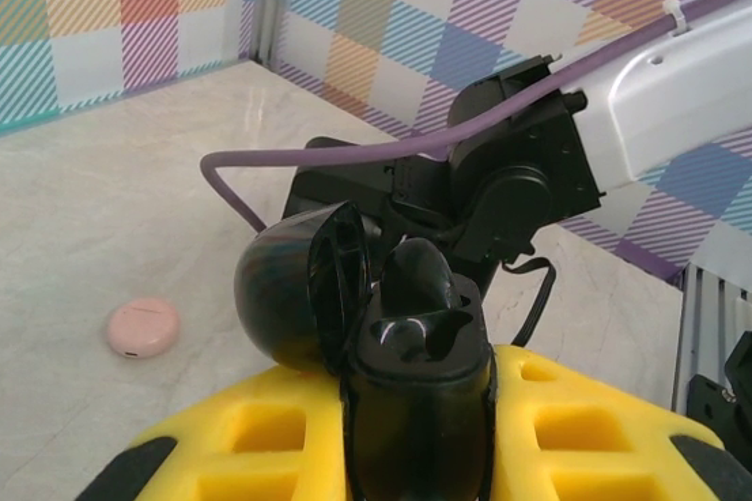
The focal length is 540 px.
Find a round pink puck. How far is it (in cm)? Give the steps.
Location: (146, 324)
Opposite edges: (143, 298), (143, 357)
Size in the image = 357 - 298 = 59 px
Actual size ~ 4.6 cm
Depth = focal length * actual size / size in the image = 540 * 4.6 / 59 = 42.1 cm
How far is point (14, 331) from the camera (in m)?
0.388
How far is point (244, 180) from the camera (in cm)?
60.4
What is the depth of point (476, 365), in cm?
7.0
